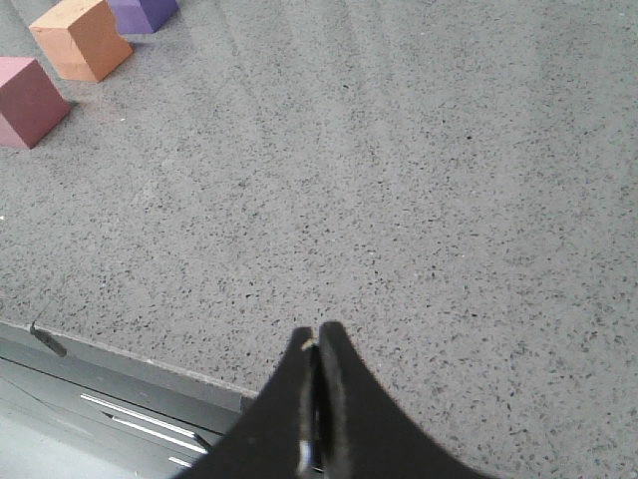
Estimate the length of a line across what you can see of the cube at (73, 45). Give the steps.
Real size ≈ 8.2 cm
Edges: (51, 61), (113, 18)
Size in pixels = √((113 − 51)² + (61 − 18)²) = 75 px
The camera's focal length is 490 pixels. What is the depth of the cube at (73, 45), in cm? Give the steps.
Depth = focal length × real size / size in pixels = 490 × 8.2 / 75 = 53.6 cm
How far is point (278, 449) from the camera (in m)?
0.07
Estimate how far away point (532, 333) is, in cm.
24.8
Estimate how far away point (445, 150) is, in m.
0.35
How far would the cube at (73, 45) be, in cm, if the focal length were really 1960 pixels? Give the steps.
Depth = focal length × real size / size in pixels = 1960 × 8.2 / 75 = 214.3 cm
